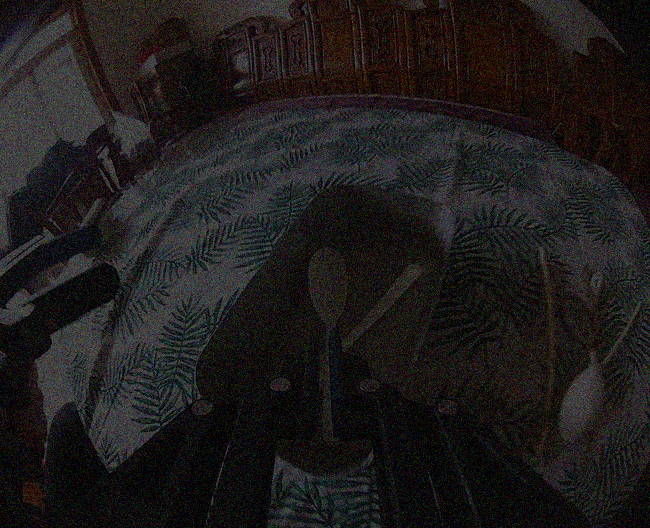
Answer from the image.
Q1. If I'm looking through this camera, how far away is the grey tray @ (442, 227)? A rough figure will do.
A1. approximately 19 centimeters

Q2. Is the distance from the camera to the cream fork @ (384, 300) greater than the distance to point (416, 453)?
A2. yep

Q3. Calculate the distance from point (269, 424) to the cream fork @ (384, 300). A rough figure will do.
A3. approximately 15 centimeters

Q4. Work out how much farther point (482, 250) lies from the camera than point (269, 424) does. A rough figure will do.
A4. approximately 15 centimeters

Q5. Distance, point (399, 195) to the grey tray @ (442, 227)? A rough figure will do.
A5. approximately 5 centimeters

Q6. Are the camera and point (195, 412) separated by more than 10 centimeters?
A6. nope

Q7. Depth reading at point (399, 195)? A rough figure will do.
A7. approximately 20 centimeters

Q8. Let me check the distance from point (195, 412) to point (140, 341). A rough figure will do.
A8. approximately 24 centimeters

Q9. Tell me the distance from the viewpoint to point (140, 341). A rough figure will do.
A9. approximately 23 centimeters

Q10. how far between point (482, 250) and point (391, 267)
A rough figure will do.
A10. approximately 10 centimeters

